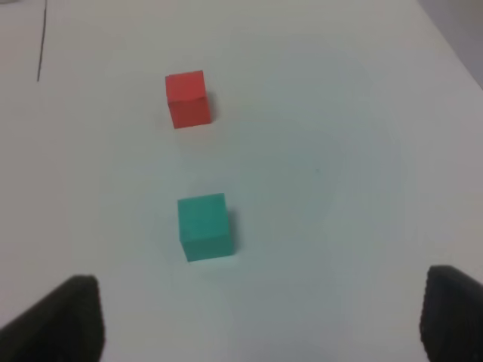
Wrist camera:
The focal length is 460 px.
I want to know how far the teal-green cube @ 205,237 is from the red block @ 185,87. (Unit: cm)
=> 17.3 cm or so.
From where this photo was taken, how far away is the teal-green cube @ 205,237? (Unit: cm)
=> 34.8 cm from the camera.
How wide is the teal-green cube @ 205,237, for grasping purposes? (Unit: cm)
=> 3.7 cm or so.
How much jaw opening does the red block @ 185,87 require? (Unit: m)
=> That'd be about 0.038 m.
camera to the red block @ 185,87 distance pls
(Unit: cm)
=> About 45.2 cm.
